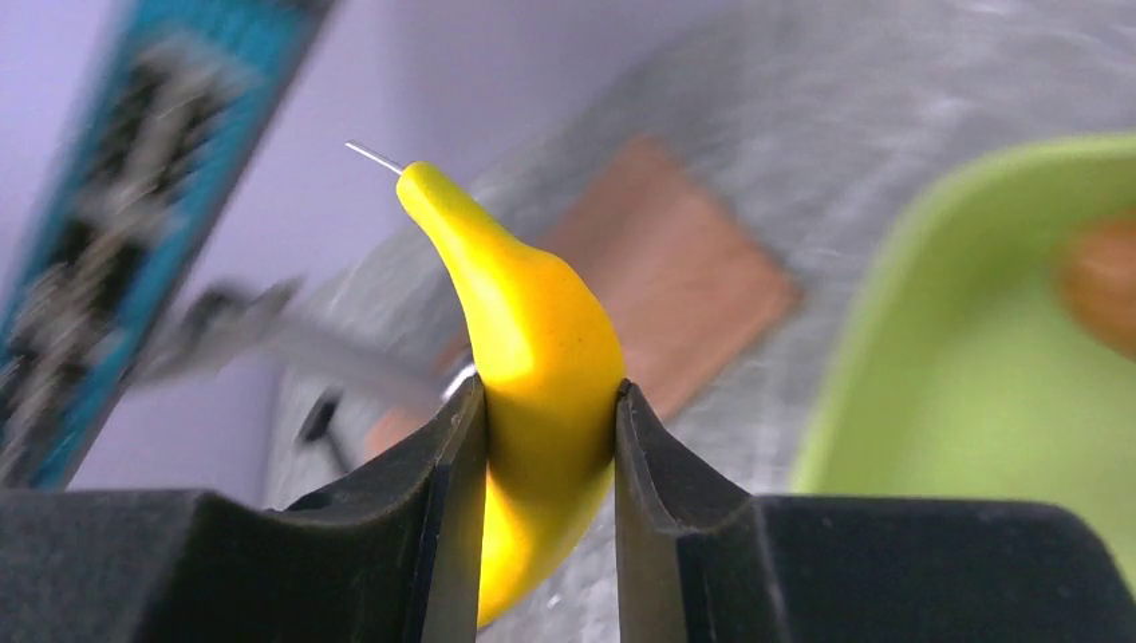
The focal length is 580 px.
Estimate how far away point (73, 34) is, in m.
0.471
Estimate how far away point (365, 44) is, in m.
0.540
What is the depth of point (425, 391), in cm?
44.4
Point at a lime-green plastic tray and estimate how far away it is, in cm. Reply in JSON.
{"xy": [975, 402], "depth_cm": 29.5}
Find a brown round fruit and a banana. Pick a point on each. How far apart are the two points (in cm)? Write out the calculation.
Brown round fruit: pixel (1099, 280), depth ≈ 23.9 cm
Banana: pixel (541, 334), depth ≈ 12.6 cm
Difference in the image plane ≈ 22.5 cm
Depth difference = 23.9 − 12.6 = 11.3 cm
Total distance = √(difference in the image plane² + depth difference²) = √(22.5² + 11.3²) = 25.2 cm
